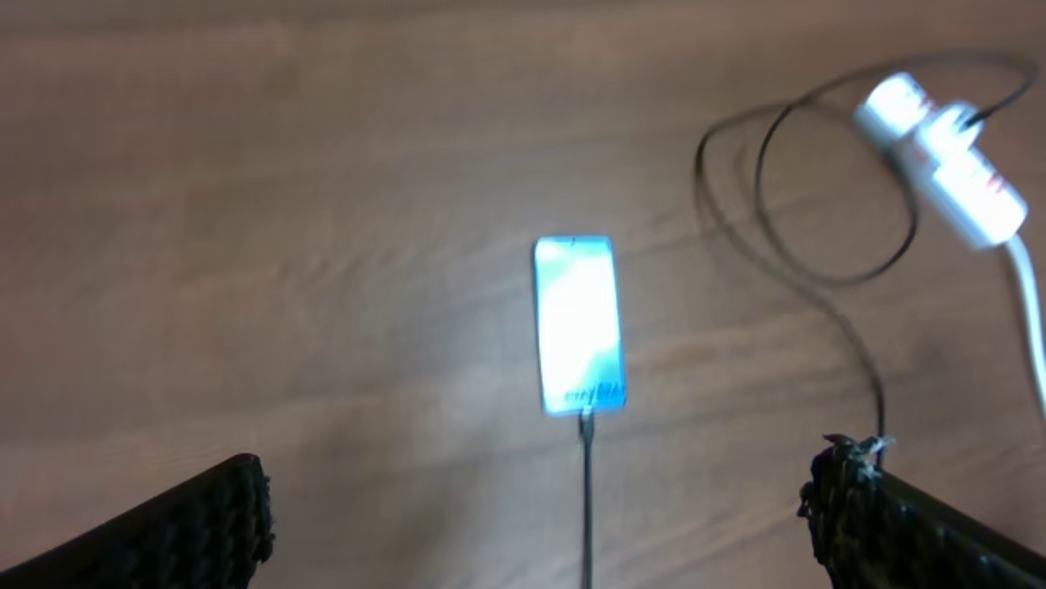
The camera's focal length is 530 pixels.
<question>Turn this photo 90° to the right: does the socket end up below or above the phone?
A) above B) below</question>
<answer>B</answer>
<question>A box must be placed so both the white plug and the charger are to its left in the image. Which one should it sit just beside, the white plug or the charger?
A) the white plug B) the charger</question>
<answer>A</answer>
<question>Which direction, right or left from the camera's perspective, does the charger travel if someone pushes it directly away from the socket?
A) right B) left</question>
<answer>B</answer>
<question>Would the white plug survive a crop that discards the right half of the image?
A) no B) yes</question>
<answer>A</answer>
